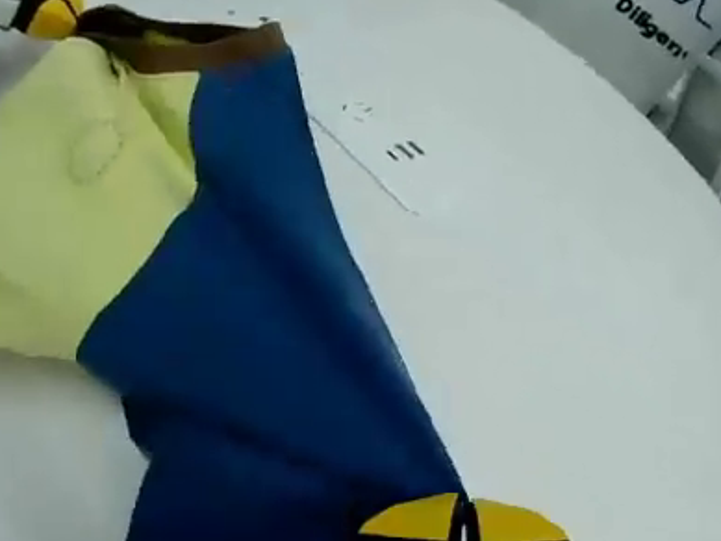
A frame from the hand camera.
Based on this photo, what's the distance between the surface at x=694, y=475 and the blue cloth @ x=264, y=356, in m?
Approximately 0.248 m
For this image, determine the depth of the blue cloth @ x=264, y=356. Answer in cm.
Approximately 11.8 cm
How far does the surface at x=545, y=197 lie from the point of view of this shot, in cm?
Approximately 24.3 cm
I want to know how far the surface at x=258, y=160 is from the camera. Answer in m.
Approximately 0.163 m
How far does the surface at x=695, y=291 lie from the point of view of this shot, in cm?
Approximately 25.5 cm
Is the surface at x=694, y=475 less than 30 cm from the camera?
Yes
